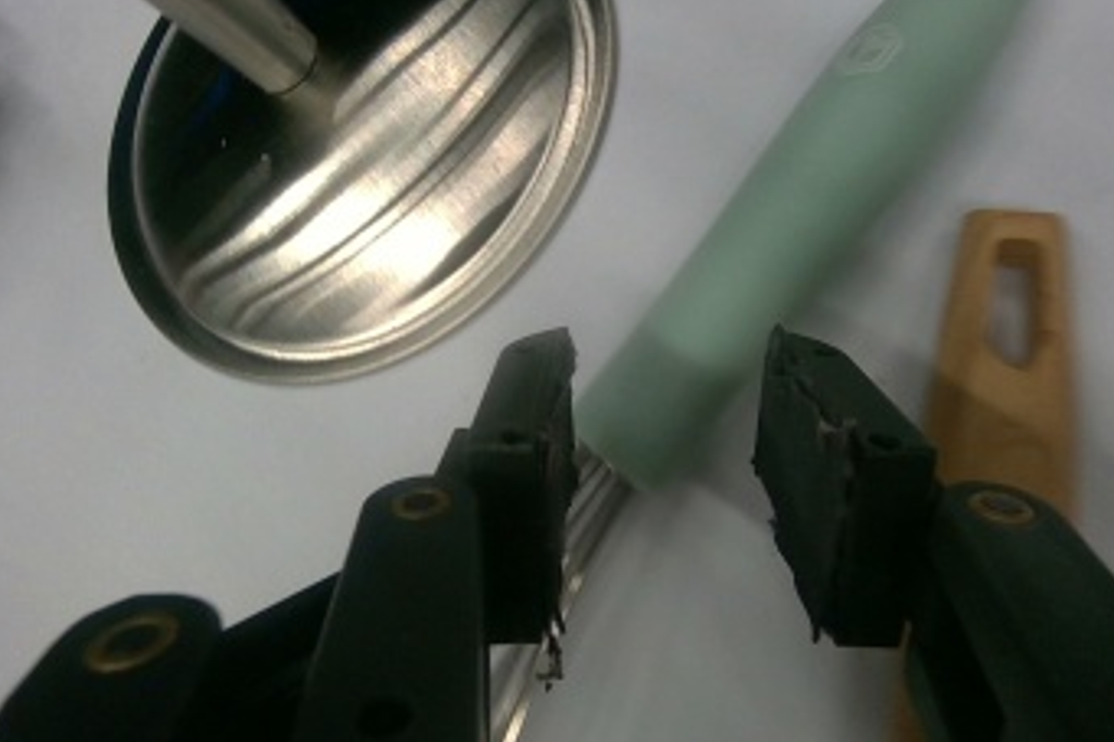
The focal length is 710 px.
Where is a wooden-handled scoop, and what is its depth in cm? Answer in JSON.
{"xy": [998, 416], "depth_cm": 10.7}
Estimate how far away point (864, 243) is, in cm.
13.4
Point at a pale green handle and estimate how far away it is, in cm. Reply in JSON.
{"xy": [864, 129], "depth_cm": 12.4}
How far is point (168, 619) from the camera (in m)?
0.056
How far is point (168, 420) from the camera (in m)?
0.177
